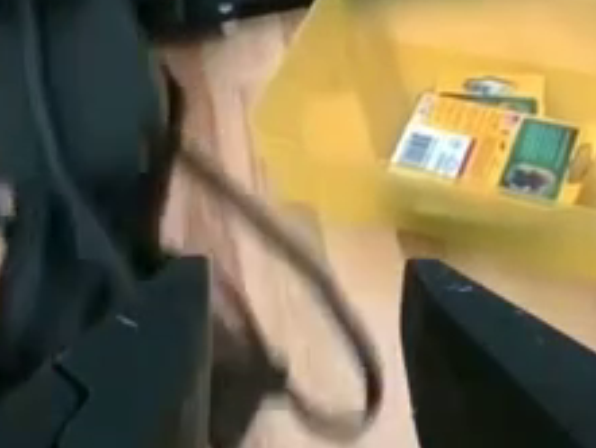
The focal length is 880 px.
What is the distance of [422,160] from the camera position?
0.54 meters

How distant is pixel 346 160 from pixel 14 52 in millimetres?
307

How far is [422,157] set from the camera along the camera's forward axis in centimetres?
54.4

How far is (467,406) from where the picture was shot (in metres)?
0.09

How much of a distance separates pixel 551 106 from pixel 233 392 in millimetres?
369

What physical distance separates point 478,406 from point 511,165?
0.46m

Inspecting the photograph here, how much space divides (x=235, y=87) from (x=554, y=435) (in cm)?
58.7

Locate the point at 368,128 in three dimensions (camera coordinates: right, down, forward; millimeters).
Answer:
(47, -67, 604)

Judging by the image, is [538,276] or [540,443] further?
[538,276]

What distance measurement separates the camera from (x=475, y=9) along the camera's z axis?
61.4 cm

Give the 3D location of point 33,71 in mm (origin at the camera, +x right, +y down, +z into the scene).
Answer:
(-72, -42, 230)

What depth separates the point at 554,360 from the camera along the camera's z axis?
79mm

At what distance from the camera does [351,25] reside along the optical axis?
629 millimetres

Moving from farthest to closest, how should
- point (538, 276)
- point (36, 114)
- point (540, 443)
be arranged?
1. point (538, 276)
2. point (36, 114)
3. point (540, 443)

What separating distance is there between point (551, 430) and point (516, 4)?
57.3cm

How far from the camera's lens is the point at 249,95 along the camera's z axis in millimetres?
634

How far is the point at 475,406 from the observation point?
83 mm

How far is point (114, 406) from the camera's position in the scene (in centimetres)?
6.9

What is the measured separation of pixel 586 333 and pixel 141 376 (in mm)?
457

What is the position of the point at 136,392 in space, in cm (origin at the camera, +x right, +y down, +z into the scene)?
(-1.3, 1.3, 7.1)

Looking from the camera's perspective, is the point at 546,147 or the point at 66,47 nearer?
the point at 66,47

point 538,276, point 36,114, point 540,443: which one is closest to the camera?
point 540,443

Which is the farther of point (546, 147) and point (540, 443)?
point (546, 147)
